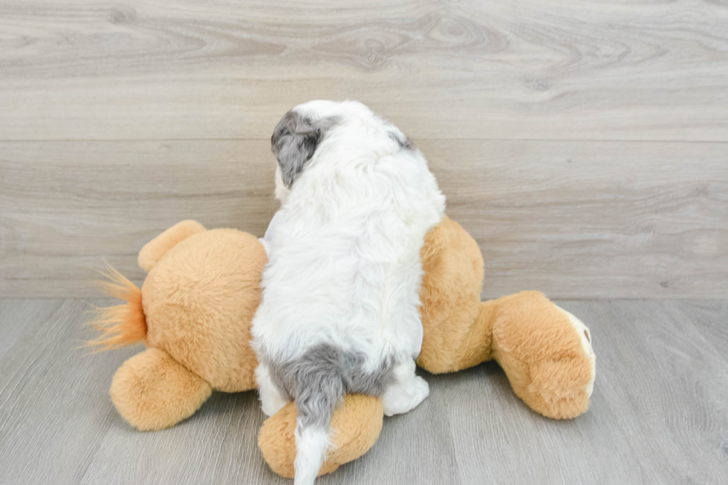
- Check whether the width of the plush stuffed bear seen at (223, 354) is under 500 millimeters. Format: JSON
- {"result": true}
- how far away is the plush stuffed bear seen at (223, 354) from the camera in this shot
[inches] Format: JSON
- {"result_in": 24}
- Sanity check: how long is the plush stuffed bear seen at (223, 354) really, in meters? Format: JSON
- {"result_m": 0.50}
